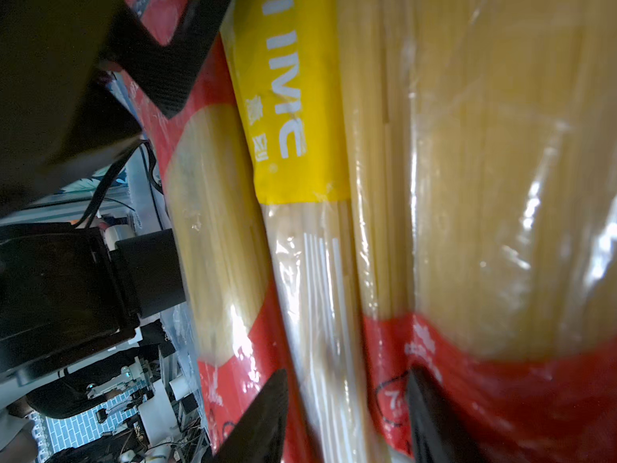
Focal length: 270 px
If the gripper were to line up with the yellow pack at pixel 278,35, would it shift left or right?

left

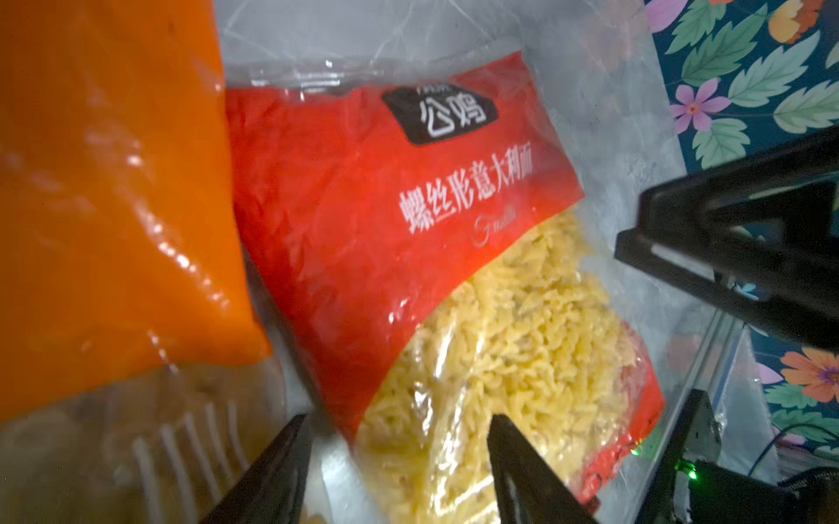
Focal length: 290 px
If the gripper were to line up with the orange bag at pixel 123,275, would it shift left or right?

left

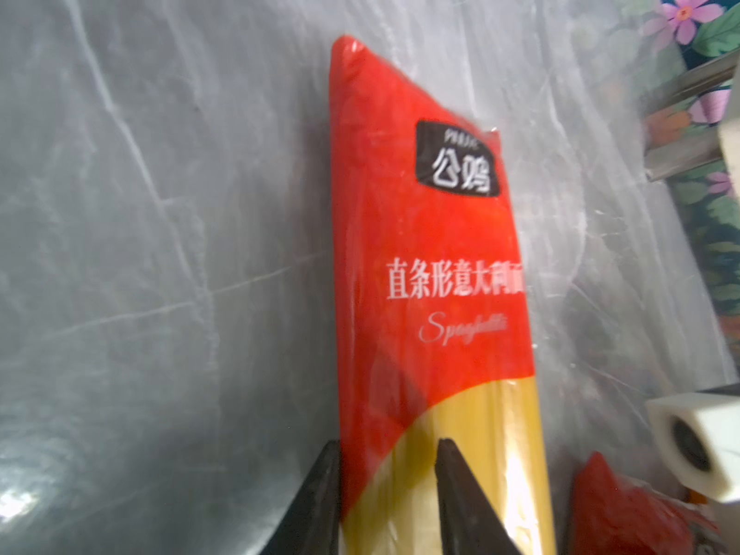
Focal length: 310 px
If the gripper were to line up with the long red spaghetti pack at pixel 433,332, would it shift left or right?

right

